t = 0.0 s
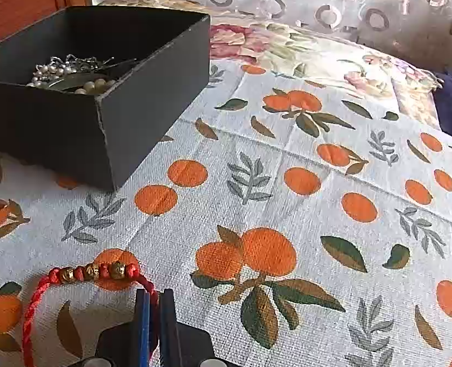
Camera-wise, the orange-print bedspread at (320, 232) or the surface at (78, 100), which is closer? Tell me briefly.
The surface at (78, 100), it seems.

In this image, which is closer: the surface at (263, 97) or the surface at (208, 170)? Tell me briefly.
Should be the surface at (208, 170).

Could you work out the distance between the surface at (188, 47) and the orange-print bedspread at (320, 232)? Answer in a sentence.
That's roughly 12.7 centimetres.

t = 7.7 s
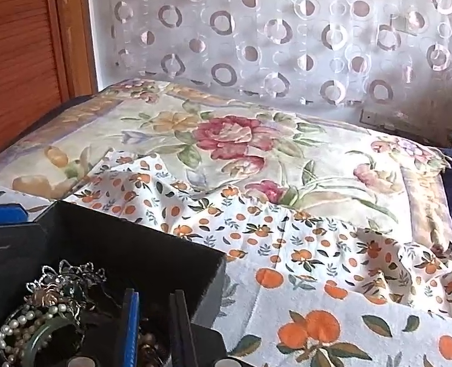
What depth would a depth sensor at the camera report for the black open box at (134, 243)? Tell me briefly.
Maybe 20.2 centimetres.

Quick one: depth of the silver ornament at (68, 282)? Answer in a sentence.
It's about 20.4 centimetres away.

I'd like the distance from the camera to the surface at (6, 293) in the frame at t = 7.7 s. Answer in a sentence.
That's 17.5 centimetres.

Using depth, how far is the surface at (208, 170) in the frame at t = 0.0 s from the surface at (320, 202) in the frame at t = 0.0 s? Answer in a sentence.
My estimate is 6.3 centimetres.

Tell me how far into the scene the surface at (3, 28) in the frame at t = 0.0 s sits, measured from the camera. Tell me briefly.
Somewhere near 88.1 centimetres.

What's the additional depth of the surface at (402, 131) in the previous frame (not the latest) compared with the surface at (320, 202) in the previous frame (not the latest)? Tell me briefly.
Looks like 6.3 centimetres.

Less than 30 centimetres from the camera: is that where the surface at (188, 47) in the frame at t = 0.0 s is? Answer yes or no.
yes

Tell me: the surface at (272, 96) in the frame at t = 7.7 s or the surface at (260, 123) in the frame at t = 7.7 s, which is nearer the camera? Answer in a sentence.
The closer one is the surface at (260, 123) in the frame at t = 7.7 s.

